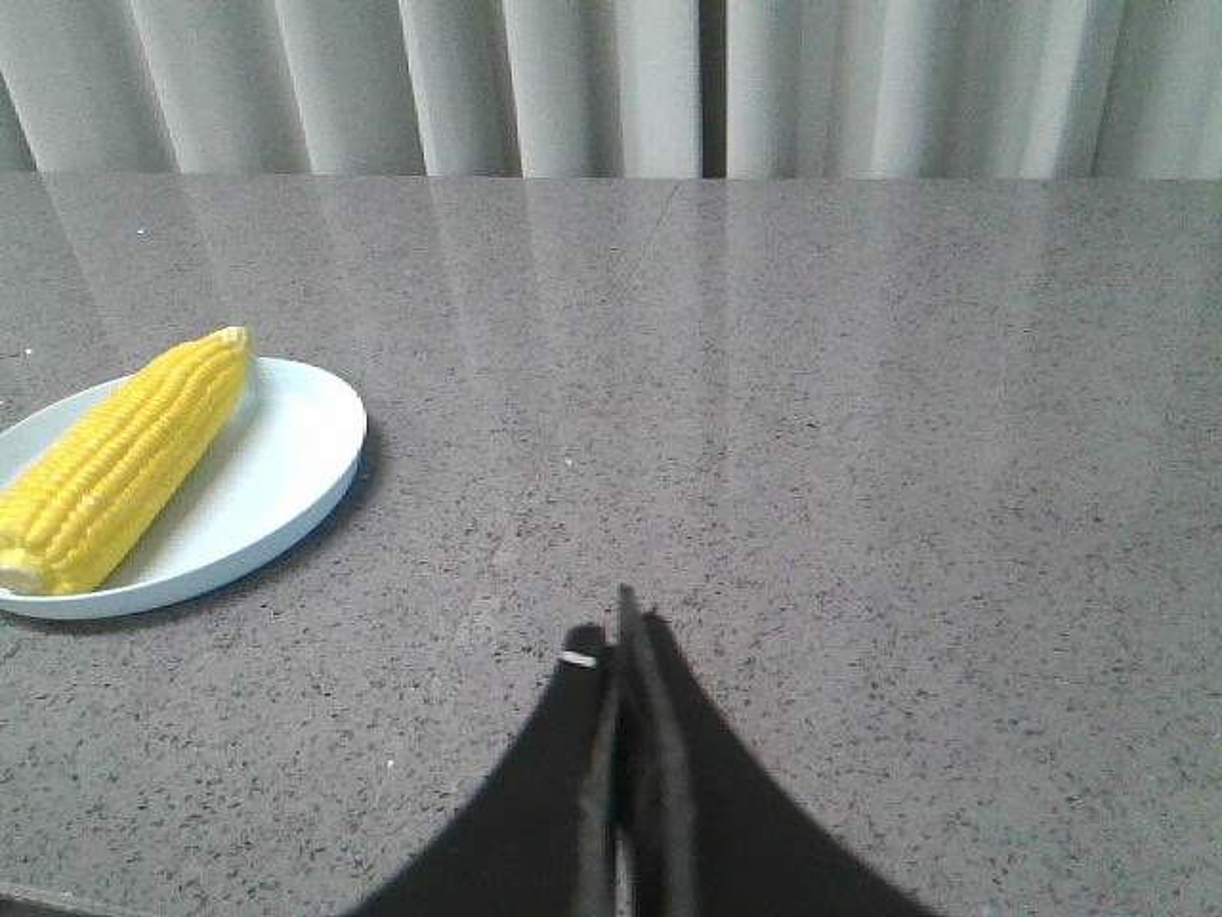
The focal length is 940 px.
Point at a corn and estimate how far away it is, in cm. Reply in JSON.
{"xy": [73, 514], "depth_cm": 36.3}
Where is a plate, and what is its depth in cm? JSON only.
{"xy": [277, 469], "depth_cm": 44.4}
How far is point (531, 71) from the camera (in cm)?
75.3
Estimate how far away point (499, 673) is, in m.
0.331
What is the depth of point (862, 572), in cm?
36.2
